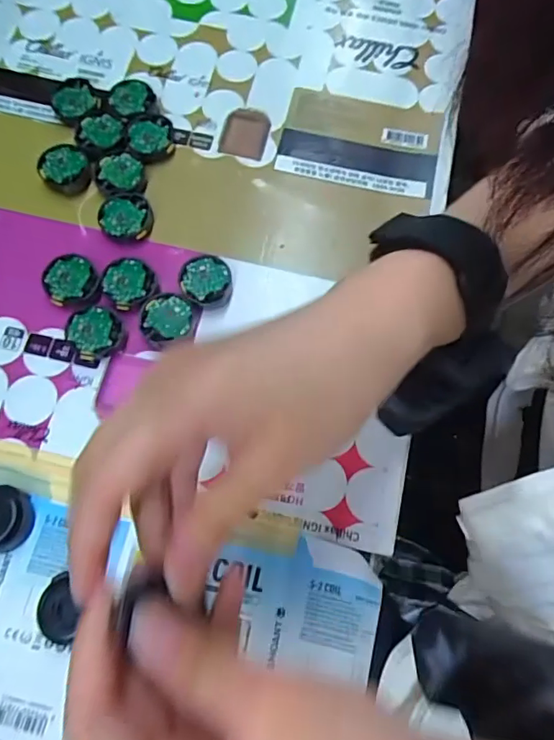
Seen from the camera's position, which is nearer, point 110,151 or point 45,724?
point 45,724

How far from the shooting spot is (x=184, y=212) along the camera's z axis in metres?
0.309

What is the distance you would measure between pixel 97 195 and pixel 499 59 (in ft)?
1.250

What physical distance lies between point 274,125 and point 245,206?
6.3 centimetres

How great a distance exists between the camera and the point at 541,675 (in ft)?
0.568

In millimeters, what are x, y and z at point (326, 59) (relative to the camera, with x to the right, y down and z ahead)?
(35, -216, 347)

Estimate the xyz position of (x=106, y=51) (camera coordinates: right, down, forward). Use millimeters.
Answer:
(-117, -218, 342)

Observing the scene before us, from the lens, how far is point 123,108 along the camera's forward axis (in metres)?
0.317

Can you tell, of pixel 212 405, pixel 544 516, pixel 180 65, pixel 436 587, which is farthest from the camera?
pixel 180 65

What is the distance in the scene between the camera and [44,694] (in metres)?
0.229

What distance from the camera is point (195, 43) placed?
347mm

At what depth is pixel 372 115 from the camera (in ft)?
1.094

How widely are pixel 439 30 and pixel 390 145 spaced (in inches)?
4.18

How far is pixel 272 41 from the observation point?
34.6cm

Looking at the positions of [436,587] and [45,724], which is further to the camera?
[436,587]

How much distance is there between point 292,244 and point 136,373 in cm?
11.8

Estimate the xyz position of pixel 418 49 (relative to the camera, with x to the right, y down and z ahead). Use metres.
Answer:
(0.099, -0.223, 0.348)

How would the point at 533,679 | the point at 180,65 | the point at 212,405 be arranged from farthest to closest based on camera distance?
the point at 180,65 → the point at 533,679 → the point at 212,405

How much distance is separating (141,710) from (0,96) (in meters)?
0.364

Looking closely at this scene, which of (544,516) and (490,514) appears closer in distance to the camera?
(544,516)

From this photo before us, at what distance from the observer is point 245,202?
31.1cm

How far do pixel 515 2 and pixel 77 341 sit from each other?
43.5 centimetres

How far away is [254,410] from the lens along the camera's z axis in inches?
5.68
